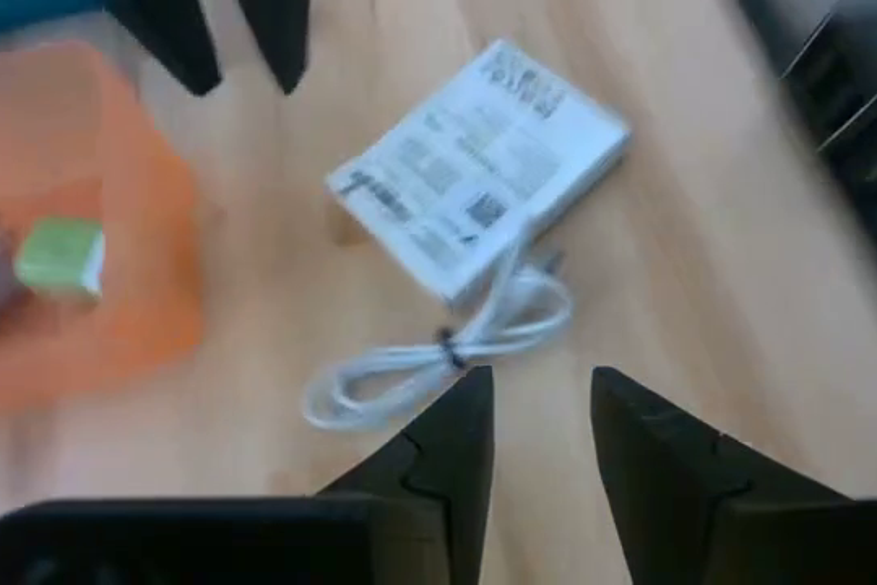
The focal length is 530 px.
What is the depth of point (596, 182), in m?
0.257
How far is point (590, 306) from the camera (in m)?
0.248
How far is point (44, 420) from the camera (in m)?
0.240
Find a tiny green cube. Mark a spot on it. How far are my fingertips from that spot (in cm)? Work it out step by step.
Where the fingertips would meet: at (545, 390), depth ≈ 11.0 cm
Tiny green cube: at (60, 259), depth ≈ 22.7 cm
Forward = object depth − fingertip depth = 22.7 − 11.0 = 11.7 cm
Right of the fingertips ≈ -20.1 cm
Down from the fingertips ≈ -3.6 cm
Straight-line distance = √(forward² + right² + down²) = √(11.7² + (-20.1)² + (-3.6)²) = 23.5 cm
